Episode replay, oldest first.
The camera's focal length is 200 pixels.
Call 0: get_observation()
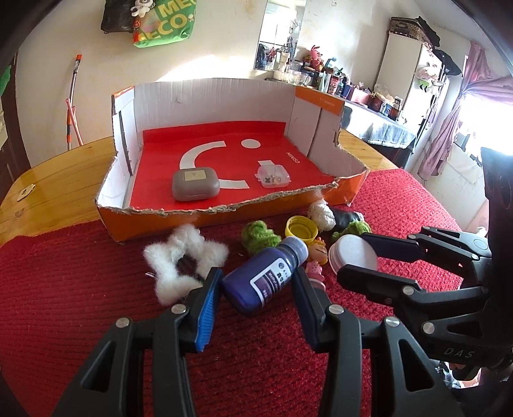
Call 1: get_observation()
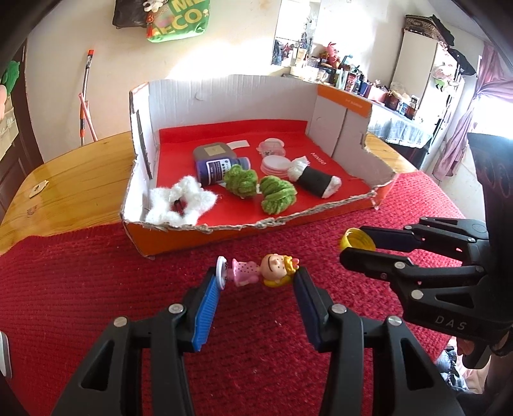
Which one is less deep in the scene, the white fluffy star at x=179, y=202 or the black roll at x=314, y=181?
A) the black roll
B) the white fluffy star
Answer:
B
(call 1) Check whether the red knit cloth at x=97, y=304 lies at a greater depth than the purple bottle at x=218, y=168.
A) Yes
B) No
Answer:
B
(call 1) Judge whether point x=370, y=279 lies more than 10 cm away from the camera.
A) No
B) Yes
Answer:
B
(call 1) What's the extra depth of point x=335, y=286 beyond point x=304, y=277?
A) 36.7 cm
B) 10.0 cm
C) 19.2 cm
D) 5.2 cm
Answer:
D
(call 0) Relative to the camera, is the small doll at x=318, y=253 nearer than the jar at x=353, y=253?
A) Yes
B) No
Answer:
B
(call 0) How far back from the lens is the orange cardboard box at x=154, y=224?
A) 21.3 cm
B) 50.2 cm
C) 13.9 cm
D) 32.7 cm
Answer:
C
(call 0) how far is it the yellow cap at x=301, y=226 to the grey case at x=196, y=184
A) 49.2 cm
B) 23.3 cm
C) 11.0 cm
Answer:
C
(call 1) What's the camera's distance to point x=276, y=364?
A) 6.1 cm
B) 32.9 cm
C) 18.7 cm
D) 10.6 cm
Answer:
D
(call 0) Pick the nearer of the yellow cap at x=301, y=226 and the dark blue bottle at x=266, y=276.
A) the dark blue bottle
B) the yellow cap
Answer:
A
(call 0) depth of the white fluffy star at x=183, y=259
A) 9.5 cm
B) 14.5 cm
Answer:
B
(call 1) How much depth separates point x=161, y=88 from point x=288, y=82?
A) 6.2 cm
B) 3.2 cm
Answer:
A
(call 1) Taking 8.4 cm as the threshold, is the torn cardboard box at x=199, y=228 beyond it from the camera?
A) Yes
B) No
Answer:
A
